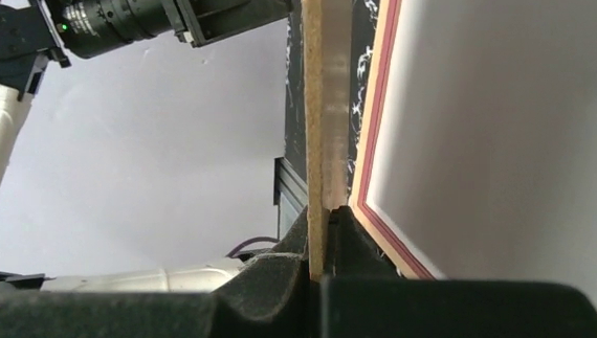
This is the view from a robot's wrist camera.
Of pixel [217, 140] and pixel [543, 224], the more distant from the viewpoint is pixel [217, 140].
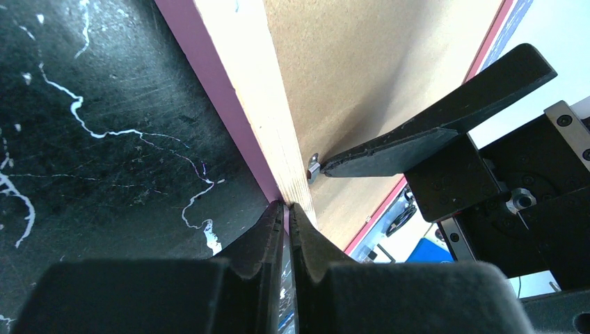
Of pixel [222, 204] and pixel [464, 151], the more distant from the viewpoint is pixel [464, 151].
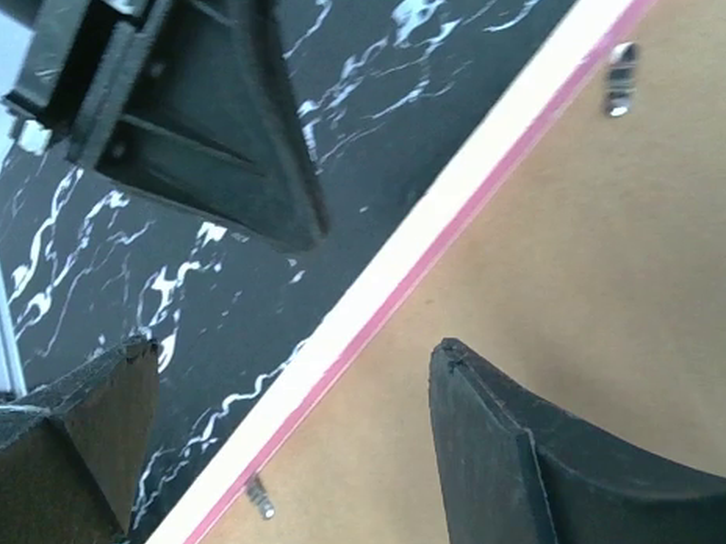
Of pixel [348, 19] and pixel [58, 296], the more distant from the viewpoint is pixel [58, 296].
